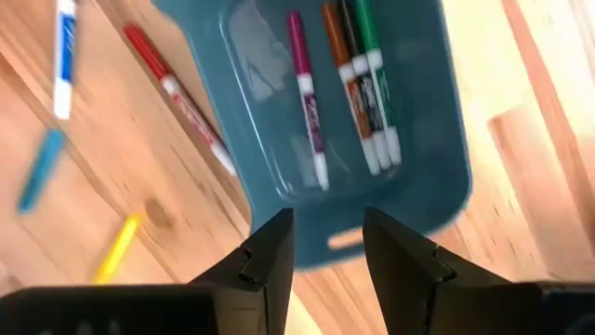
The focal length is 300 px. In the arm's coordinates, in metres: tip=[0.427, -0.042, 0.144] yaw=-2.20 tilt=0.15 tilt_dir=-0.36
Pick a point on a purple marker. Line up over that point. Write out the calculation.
Purple marker: at (294, 19)
Spot straight below the gripper: (322, 152)
Gap right in the image ~ -0.024 m
Gap up in the image ~ 0.100 m
Image right, in the arm's axes = (cos(yaw), sin(yaw)) = (cos(-2.20), sin(-2.20)) = (-0.589, -0.808)
Image up, in the arm's axes = (-sin(yaw), cos(yaw)) = (0.808, -0.589)
Move = gap right * image right + gap up * image up = -0.024 * (-0.589, -0.808) + 0.100 * (0.808, -0.589) = (0.095, -0.040) m
Goal = tip + move = (0.427, -0.042) + (0.095, -0.040) = (0.522, -0.082) m
Distance to move = sqrt(0.095**2 + (-0.040)**2) = 0.103 m
Lined up before moving (within 0.02 m)? 0.103 >= 0.02, so no
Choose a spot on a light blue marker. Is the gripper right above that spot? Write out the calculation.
Light blue marker: at (52, 145)
Spot straight below the gripper: (322, 152)
Gap right in the image ~ -0.225 m
Gap up in the image ~ 0.005 m
Image right, in the arm's axes = (cos(yaw), sin(yaw)) = (cos(-2.20), sin(-2.20)) = (-0.589, -0.808)
Image up, in the arm's axes = (-sin(yaw), cos(yaw)) = (0.808, -0.589)
Move = gap right * image right + gap up * image up = -0.225 * (-0.589, -0.808) + 0.005 * (0.808, -0.589) = (0.137, 0.179) m
Goal = tip + move = (0.427, -0.042) + (0.137, 0.179) = (0.564, 0.137) m
Distance to move = sqrt(0.137**2 + 0.179**2) = 0.225 m
Lined up (within 0.02 m)? 0.225 >= 0.02, so no
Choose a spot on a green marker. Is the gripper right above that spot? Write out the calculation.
Green marker: at (370, 40)
Spot straight below the gripper: (322, 152)
Gap right in the image ~ 0.033 m
Gap up in the image ~ 0.085 m
Image right, in the arm's axes = (cos(yaw), sin(yaw)) = (cos(-2.20), sin(-2.20)) = (-0.589, -0.808)
Image up, in the arm's axes = (-sin(yaw), cos(yaw)) = (0.808, -0.589)
Move = gap right * image right + gap up * image up = 0.033 * (-0.589, -0.808) + 0.085 * (0.808, -0.589) = (0.049, -0.077) m
Goal = tip + move = (0.427, -0.042) + (0.049, -0.077) = (0.476, -0.119) m
Distance to move = sqrt(0.049**2 + (-0.077)**2) = 0.091 m
Lined up (within 0.02 m)? 0.091 >= 0.02, so no
